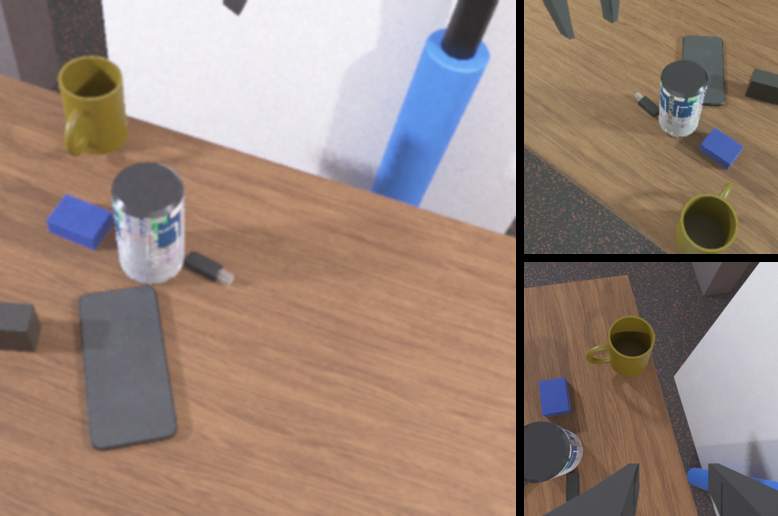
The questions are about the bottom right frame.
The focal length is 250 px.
distance between the plug located at (572, 486) and the mug located at (628, 343): 9.8 inches.
the mug located at (628, 343) depth: 17.4 inches.
estimated 3D distance, the surface at (573, 272) to the can located at (543, 452): 60.4 inches.
depth difference (the plug located at (572, 486) farther than the can located at (543, 452)): 3.7 inches.
est. distance the surface at (589, 290) to the surface at (771, 348): 17.7 inches.
